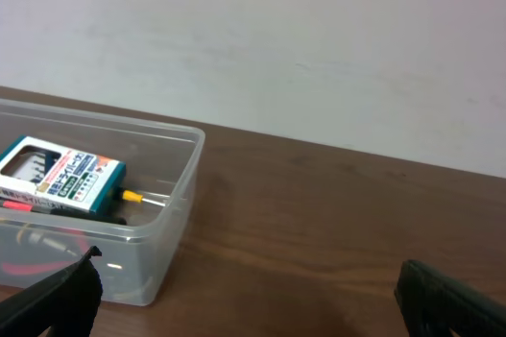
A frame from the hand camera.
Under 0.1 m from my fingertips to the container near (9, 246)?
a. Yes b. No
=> b
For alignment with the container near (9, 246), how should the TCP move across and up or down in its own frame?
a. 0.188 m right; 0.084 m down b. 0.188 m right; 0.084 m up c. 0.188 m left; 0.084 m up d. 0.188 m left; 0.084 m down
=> d
